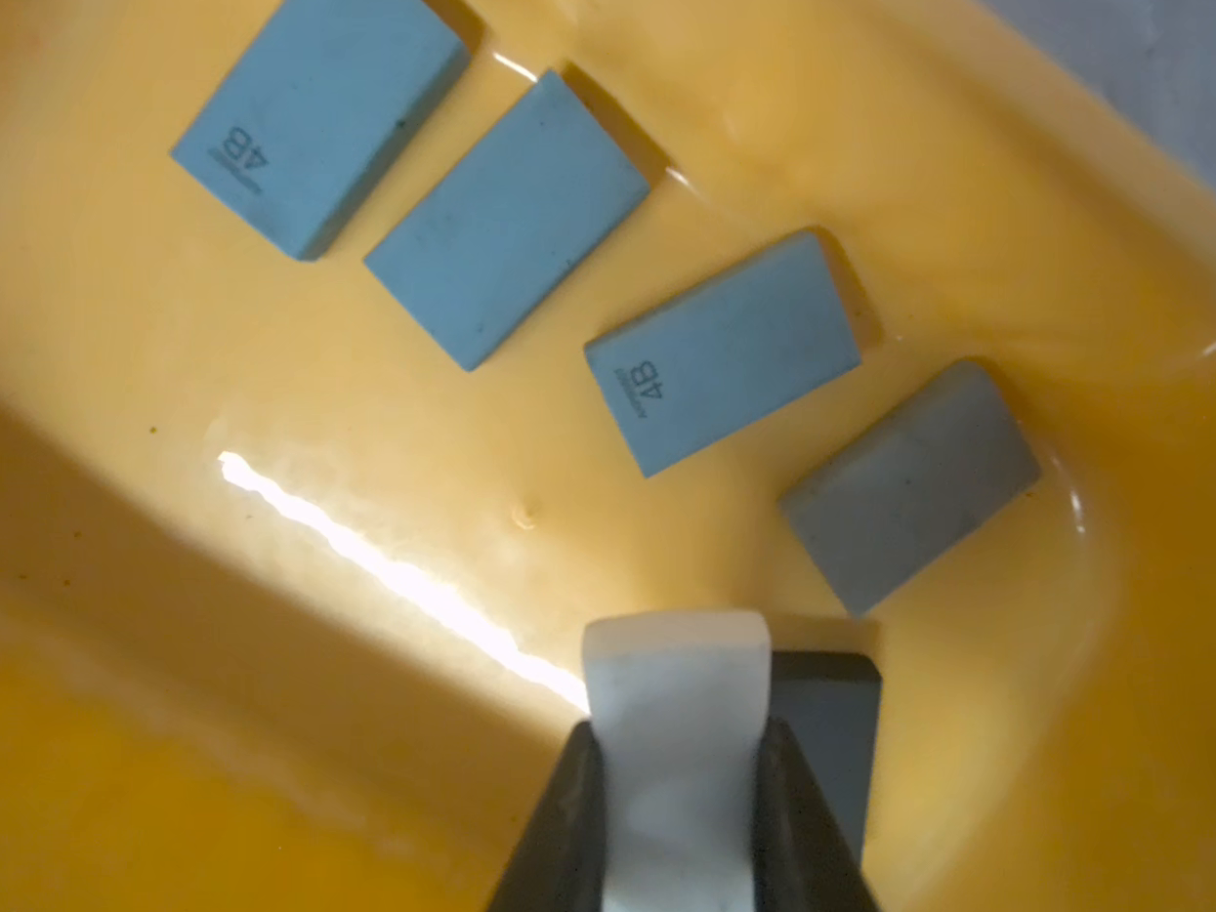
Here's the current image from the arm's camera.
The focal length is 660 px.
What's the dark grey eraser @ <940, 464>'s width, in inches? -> 1.0 in.
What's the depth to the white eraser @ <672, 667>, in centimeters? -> 8.4 cm.
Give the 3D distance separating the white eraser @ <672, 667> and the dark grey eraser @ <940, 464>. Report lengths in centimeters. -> 6.3 cm.
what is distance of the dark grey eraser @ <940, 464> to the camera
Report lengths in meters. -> 0.120 m.
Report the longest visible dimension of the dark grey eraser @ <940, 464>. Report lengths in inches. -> 1.7 in.
